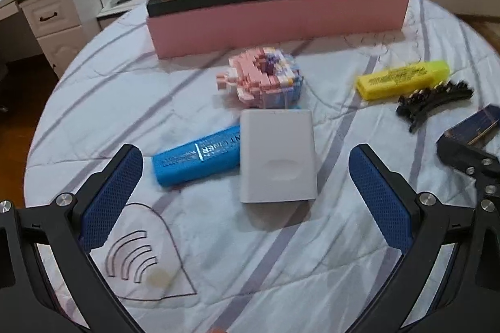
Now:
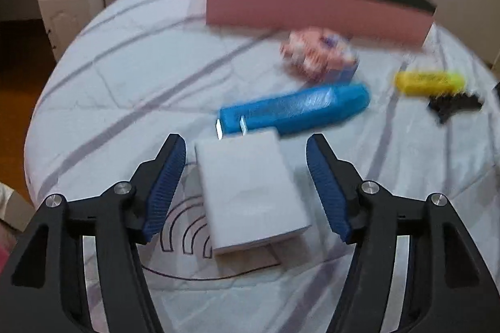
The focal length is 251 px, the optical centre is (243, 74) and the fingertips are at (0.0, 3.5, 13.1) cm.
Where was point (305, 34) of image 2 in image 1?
[241, 60]
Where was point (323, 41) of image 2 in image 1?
[260, 63]
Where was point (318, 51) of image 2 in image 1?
[249, 79]
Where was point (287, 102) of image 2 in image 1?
[213, 141]
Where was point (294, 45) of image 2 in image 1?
[231, 73]
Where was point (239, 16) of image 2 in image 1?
[187, 45]
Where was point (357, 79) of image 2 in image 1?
[307, 94]
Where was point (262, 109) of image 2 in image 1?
[185, 152]
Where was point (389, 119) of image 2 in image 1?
[338, 139]
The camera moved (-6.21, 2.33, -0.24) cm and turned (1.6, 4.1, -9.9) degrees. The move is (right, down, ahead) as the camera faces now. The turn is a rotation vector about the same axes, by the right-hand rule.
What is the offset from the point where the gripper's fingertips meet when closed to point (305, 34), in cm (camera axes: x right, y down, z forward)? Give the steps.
Same point in image 1: (241, 60)
Lens distortion: small
With the camera's turn undone = (241, 60) rotated by (-1.6, -4.1, 9.9) degrees = (225, 65)
Parallax in x = 225 - 305 = -80 px
Pixels from centre = 225 - 243 = -18 px
Depth = (focal length * move right - pixels from centre * move ahead) / parallax = (251 * (-6.21) - (-18) * (-0.24)) / (-80) = (-1558.71 - 4.32) / (-80) = -1563.03 / (-80) = 19.5 cm
Right of the camera: about 5.0 cm
Down from the camera: about -3.2 cm
From the fingertips = (right, down, depth) - fingertips = (5.0, -3.2, 19.5) - (0.0, 3.5, 13.1) = (5.0, -6.7, 6.4) cm
Between the fingers? no
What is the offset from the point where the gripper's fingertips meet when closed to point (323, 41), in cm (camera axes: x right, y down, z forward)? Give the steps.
Same point in image 1: (260, 63)
Lens distortion: small
With the camera's turn undone = (260, 63) rotated by (-1.6, -4.1, 9.9) degrees = (243, 72)
Parallax in x = 243 - 323 = -80 px
Pixels from centre = 243 - 243 = 0 px
Depth = (focal length * move right - pixels from centre * move ahead) / parallax = (251 * (-6.21) - 0 * (-0.24)) / (-80) = (-1558.71 - 0) / (-80) = -1558.71 / (-80) = 19.5 cm
Right of the camera: about 6.5 cm
Down from the camera: about -2.6 cm
From the fingertips = (right, down, depth) - fingertips = (6.5, -2.6, 19.5) - (0.0, 3.5, 13.1) = (6.5, -6.1, 6.4) cm
Between the fingers? no
